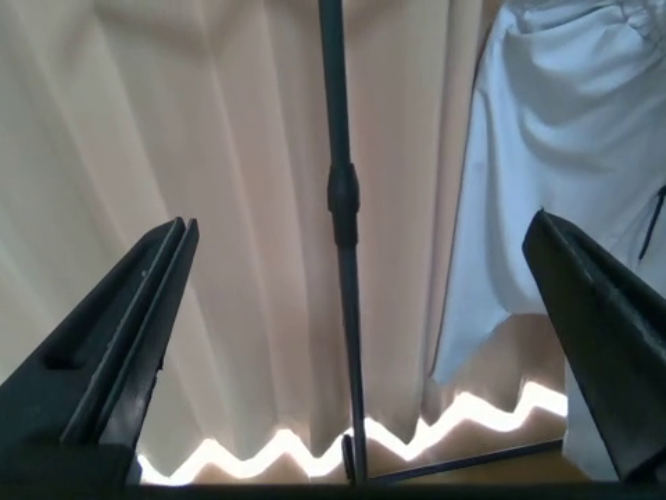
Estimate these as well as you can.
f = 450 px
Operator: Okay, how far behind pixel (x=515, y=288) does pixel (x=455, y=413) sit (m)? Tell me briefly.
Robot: 0.377 m more distance.
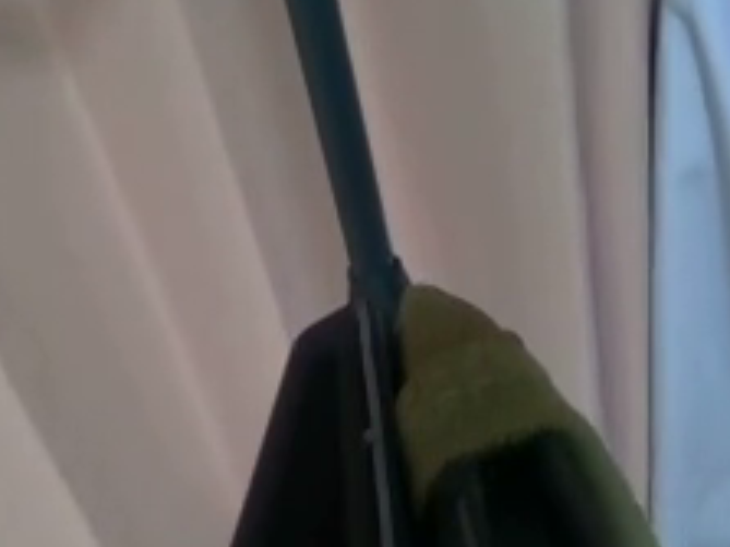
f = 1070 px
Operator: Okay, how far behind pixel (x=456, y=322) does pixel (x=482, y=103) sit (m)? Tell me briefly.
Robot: 0.534 m more distance.
